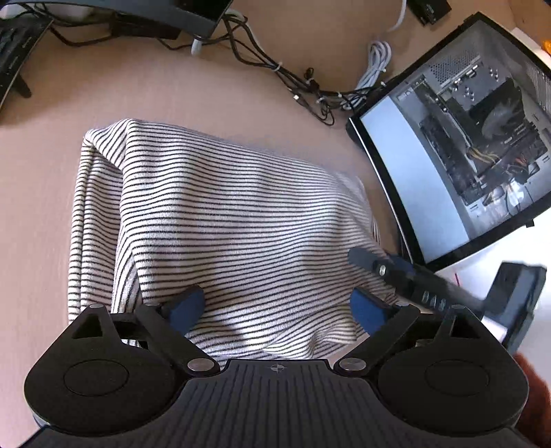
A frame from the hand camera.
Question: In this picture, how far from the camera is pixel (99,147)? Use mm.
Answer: That's 133 mm.

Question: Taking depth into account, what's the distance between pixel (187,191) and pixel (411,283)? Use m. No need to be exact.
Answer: Estimated: 0.18 m.

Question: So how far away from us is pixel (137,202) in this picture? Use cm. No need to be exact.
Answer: Depth: 13 cm.

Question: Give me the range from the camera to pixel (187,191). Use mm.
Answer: That's 143 mm.

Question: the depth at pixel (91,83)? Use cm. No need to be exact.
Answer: Around 19 cm.

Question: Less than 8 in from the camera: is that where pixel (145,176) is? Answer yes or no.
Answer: yes

